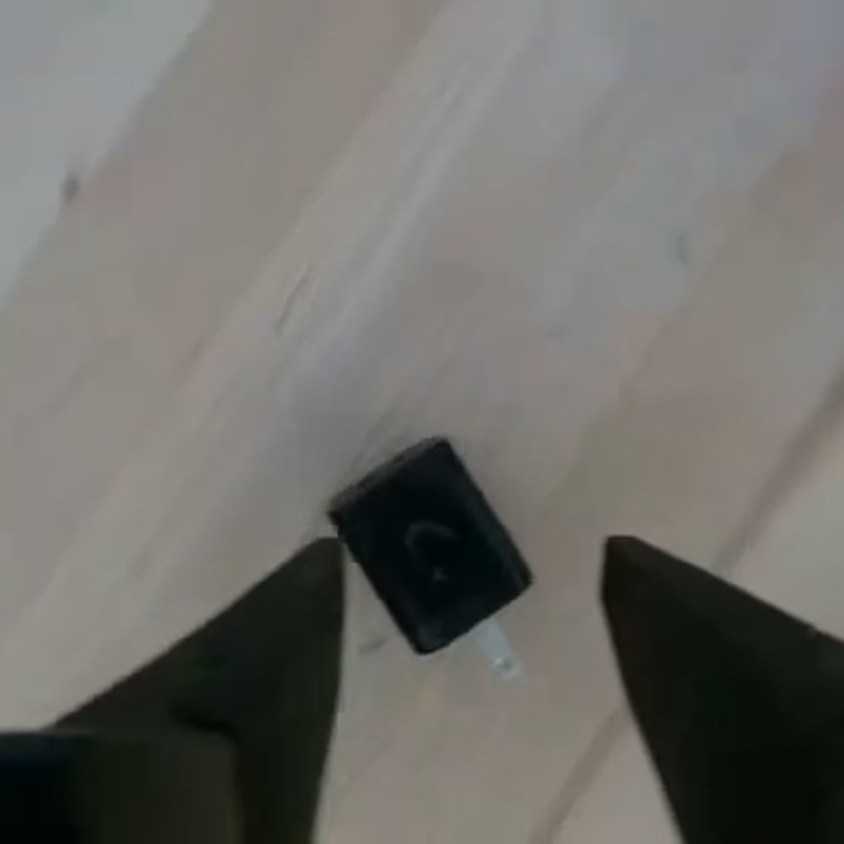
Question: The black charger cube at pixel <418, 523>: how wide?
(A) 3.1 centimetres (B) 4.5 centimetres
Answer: (A)

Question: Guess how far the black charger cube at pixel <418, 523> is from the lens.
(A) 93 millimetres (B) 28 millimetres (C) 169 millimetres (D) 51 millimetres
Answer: (C)

